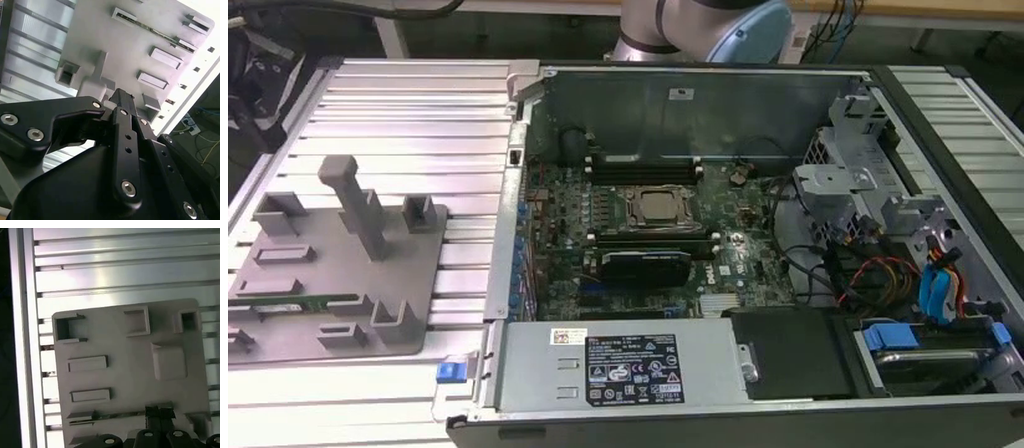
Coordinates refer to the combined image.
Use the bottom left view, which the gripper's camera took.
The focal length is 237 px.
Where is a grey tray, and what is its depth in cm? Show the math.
Pixel: (127, 360)
Edge pixels: (57, 381), (205, 367)
Span in the image = √((205 − 57)² + (381 − 367)²) = 149 px
True span ≈ 21.8 cm
Depth = focal length × true span / span in the image = 237 × 21.8 / 149 = 34.7 cm
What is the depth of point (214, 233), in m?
0.362
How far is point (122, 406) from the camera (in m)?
0.343
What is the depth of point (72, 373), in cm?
34.2
